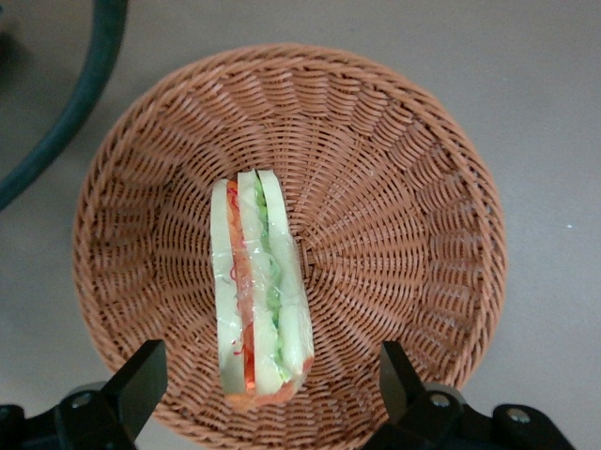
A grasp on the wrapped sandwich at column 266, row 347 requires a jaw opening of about 52 mm.
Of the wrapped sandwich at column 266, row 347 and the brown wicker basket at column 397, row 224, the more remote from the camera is the brown wicker basket.
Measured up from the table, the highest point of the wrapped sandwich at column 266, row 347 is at 124 mm.
